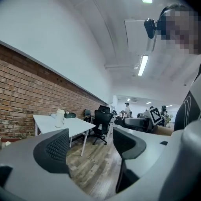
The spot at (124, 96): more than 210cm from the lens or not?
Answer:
Yes.
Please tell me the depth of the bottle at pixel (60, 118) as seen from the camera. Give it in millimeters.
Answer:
It's roughly 511mm from the lens.
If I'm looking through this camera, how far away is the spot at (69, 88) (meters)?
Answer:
About 1.042m.
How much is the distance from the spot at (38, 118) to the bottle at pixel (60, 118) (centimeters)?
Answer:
Straight line: 33.3cm.
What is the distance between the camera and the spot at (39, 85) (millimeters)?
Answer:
The camera is 530mm from the spot at (39, 85).
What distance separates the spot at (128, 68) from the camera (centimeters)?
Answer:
I'd estimate 209.9cm.
